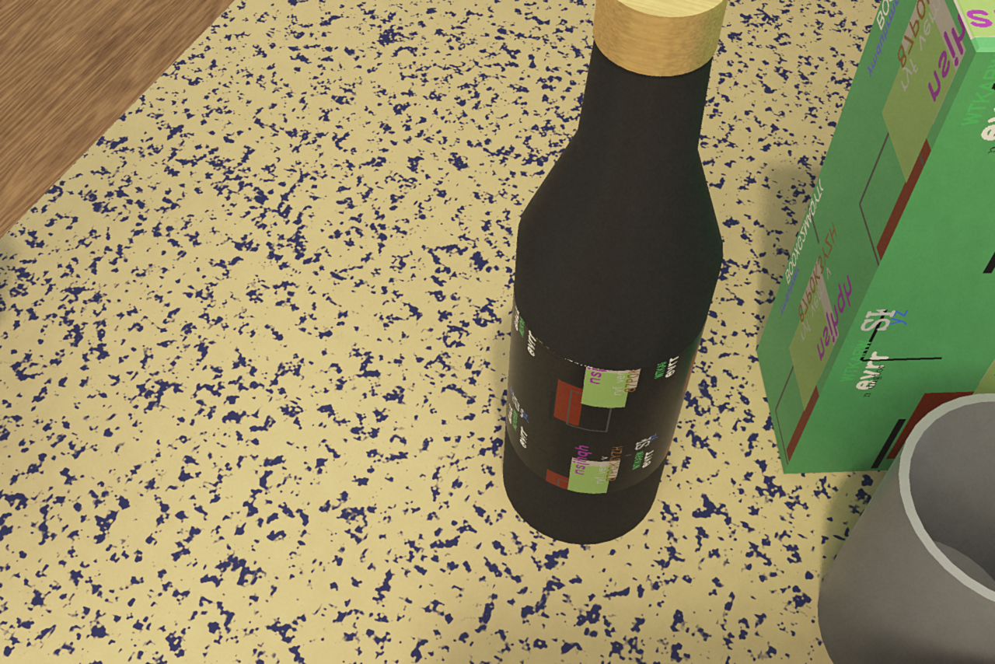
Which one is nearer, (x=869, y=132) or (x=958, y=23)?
(x=958, y=23)

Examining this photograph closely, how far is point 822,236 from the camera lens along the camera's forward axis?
0.402m

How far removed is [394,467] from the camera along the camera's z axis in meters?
0.453

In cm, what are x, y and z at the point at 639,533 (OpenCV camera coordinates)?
(5.3, 7.5, 43.9)

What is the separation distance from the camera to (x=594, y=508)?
412 millimetres

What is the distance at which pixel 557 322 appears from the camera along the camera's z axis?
334mm

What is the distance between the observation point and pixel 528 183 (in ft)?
1.779

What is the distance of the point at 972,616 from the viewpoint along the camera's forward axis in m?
0.333

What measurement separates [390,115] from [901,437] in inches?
10.99

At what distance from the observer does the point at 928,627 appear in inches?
13.79

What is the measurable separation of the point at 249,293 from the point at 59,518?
0.398ft

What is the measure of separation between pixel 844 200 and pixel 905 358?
0.059 metres

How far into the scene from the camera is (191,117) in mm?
561

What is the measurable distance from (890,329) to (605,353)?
0.346ft

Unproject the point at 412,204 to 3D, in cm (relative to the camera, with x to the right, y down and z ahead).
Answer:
(-3.9, -5.8, 53.2)

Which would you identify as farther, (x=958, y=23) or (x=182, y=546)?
(x=182, y=546)

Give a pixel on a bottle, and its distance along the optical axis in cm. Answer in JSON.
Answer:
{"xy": [614, 279], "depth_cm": 31.6}

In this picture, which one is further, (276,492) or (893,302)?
(276,492)
